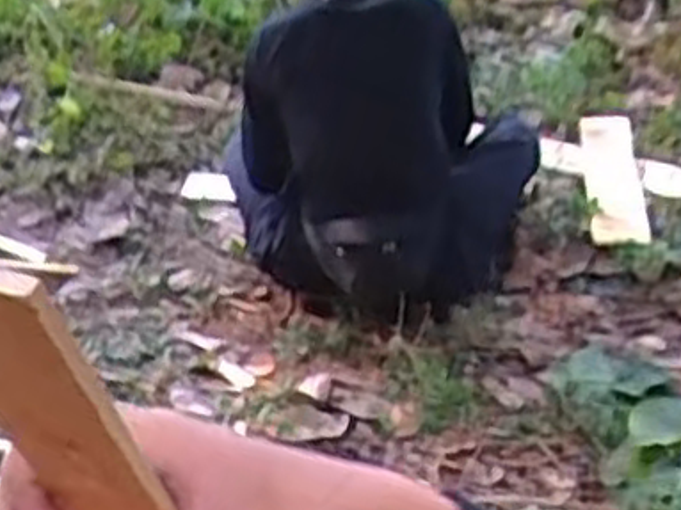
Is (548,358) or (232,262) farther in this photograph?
(232,262)

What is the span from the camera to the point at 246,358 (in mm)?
2408

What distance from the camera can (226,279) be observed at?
2.693 metres

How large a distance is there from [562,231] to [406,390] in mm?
840

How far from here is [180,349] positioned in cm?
239.3

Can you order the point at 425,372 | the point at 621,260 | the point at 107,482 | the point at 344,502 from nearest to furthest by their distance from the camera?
the point at 107,482, the point at 344,502, the point at 425,372, the point at 621,260

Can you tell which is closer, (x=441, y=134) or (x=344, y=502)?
(x=344, y=502)

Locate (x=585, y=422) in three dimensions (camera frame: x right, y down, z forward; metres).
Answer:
(0.439, 0.300, 2.132)

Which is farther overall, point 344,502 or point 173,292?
point 173,292

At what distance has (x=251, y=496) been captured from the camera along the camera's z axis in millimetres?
395

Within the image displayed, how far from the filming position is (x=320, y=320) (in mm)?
2479

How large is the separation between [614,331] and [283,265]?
0.695m

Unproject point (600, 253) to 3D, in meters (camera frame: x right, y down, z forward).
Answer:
(0.606, -0.004, 2.791)

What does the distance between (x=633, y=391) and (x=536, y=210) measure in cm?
78.8

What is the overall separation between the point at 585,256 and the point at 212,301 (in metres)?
0.866

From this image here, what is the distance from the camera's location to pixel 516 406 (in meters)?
2.185

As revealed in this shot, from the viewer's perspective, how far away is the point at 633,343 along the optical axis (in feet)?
7.910

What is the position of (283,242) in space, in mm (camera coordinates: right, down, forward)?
(-114, -25, 2363)

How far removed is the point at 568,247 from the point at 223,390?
3.173ft

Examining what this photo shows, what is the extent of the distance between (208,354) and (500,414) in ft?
1.989

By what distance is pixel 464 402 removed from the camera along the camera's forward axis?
7.149ft

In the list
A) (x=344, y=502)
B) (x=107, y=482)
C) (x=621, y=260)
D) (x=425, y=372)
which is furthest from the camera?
(x=621, y=260)

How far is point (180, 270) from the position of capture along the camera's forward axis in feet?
9.072
